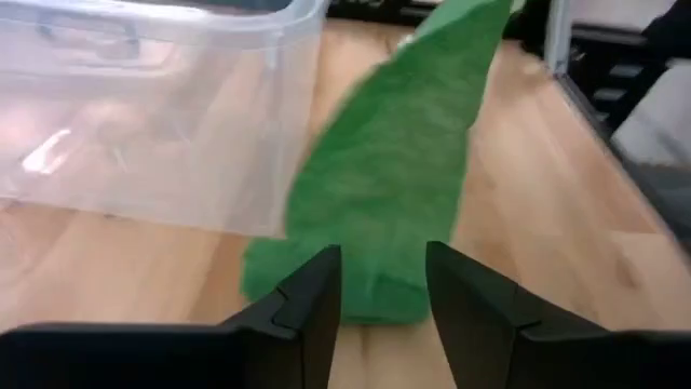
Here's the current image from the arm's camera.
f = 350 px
If you stretched a string from the point at (537, 128) straight to the point at (48, 270), how long would it be?
(a) 15.0 cm
(b) 31.0 cm
(c) 21.6 cm
(d) 44.6 cm
d

Depth estimate for the point at (48, 270), please.
(a) 39.4 cm
(b) 11.4 cm
(c) 21.2 cm
(d) 73.4 cm
c

Depth reading at the point at (311, 337)?
(a) 10.0 cm
(b) 6.3 cm
b

What depth does the camera see the point at (537, 128) at?
(a) 23.7 cm
(b) 38.5 cm
(c) 14.6 cm
b

